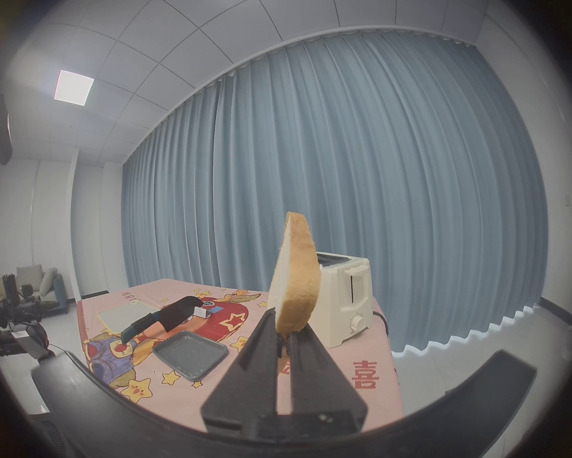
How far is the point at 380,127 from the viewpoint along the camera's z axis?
834 millimetres

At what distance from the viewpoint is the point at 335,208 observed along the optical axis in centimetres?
96.4

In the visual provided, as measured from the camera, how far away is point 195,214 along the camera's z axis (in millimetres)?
1364

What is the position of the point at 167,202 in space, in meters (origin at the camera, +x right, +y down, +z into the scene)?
(-1.402, -0.311, 1.584)

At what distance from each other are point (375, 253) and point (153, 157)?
2939mm

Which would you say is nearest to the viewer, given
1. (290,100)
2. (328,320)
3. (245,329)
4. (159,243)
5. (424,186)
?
(328,320)

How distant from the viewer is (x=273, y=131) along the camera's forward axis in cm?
107.1

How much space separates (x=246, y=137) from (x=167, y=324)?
1.358m

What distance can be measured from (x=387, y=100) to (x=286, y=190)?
0.993 meters

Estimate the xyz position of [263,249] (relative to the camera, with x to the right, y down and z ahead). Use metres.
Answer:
(-0.163, 0.148, 1.137)

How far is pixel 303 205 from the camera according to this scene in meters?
1.030

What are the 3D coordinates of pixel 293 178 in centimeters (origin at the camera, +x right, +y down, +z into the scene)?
(5.3, -34.7, 106.5)

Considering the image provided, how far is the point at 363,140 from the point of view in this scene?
2.852ft

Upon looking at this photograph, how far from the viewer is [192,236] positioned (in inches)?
56.22

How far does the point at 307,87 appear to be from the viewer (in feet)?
3.314

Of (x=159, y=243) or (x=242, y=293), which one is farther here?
(x=159, y=243)

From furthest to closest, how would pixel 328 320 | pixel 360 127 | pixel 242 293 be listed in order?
pixel 360 127 → pixel 242 293 → pixel 328 320

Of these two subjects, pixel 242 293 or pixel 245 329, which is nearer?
pixel 245 329

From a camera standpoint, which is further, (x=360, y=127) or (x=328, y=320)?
(x=360, y=127)

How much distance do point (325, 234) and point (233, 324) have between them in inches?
30.78

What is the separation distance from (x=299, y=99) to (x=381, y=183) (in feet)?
2.919

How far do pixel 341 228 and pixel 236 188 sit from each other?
0.845 metres

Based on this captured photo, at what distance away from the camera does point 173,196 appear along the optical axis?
154.3 centimetres
